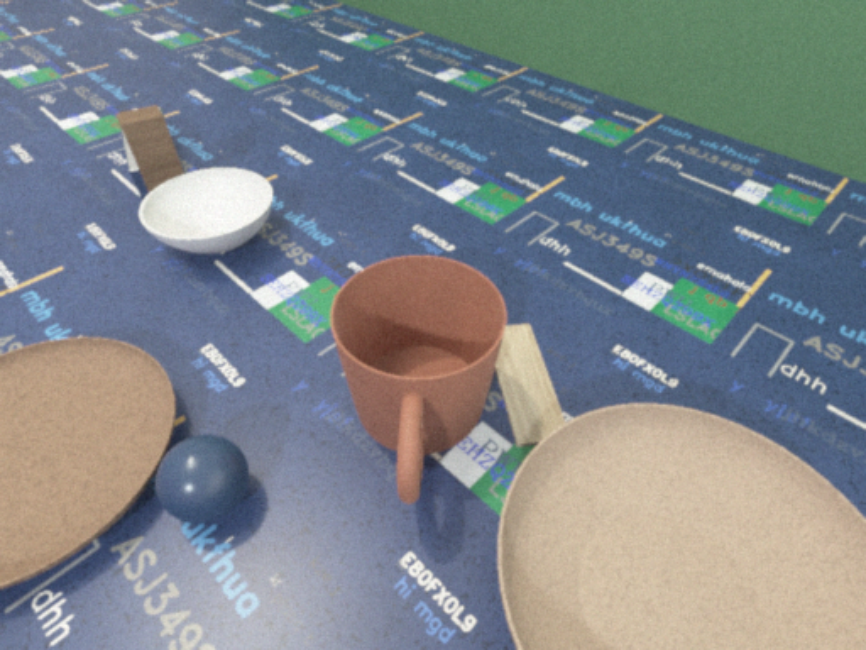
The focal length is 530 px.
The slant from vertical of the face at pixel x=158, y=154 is 0 deg.
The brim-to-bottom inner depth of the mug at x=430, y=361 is 7.0cm.
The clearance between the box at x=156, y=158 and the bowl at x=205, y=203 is 0.5cm.
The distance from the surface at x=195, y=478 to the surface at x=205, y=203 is 27.9cm.
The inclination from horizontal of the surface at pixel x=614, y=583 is 0 deg.
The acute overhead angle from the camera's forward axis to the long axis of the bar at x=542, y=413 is 8 deg.
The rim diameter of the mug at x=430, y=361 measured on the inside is 8.7cm.
